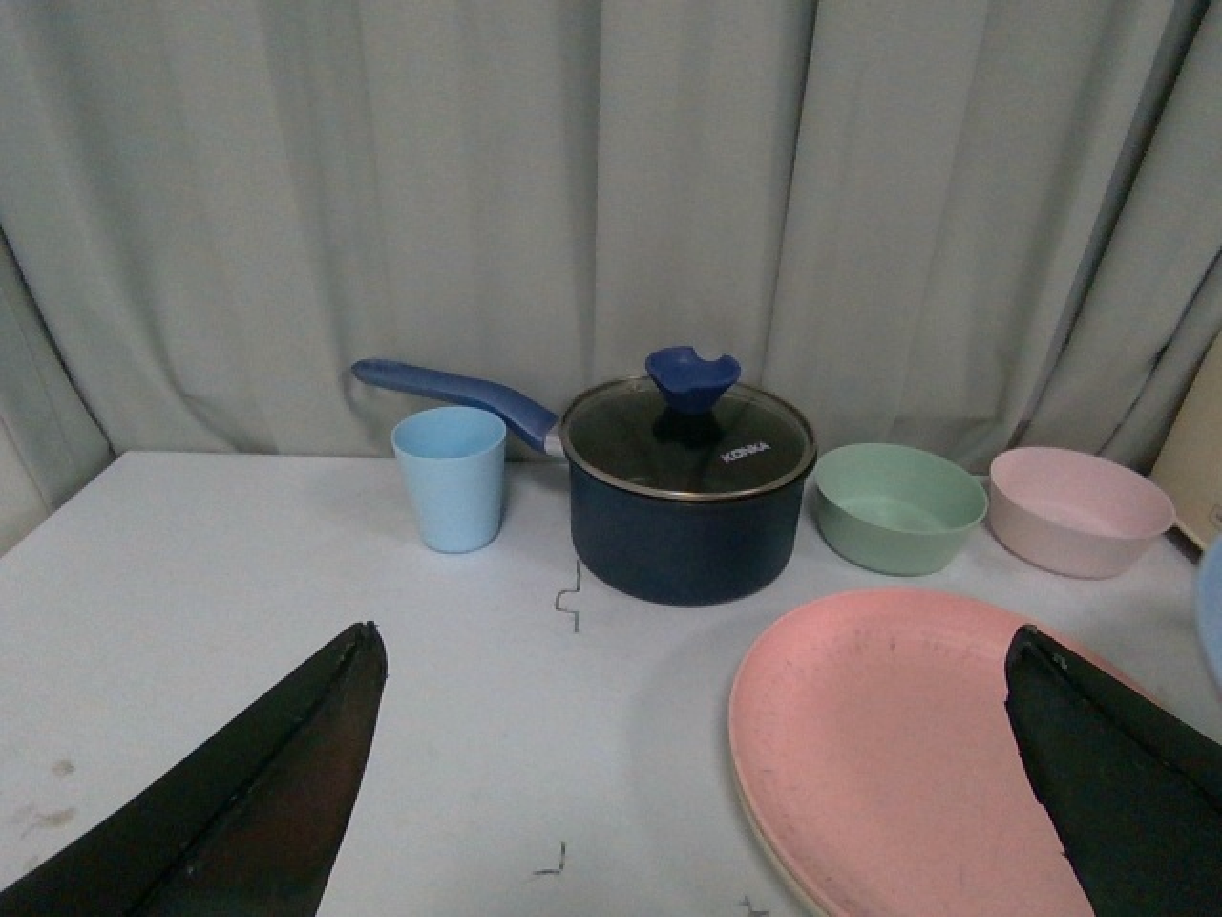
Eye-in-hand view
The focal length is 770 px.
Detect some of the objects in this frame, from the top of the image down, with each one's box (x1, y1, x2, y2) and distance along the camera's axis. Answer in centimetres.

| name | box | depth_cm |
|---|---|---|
| dark blue saucepan | [351, 348, 817, 606] | 54.2 |
| light blue cup | [391, 405, 506, 552] | 49.1 |
| green bowl | [813, 443, 987, 575] | 59.6 |
| pink bowl | [987, 447, 1174, 579] | 59.9 |
| pink plate | [729, 588, 1092, 917] | 38.6 |

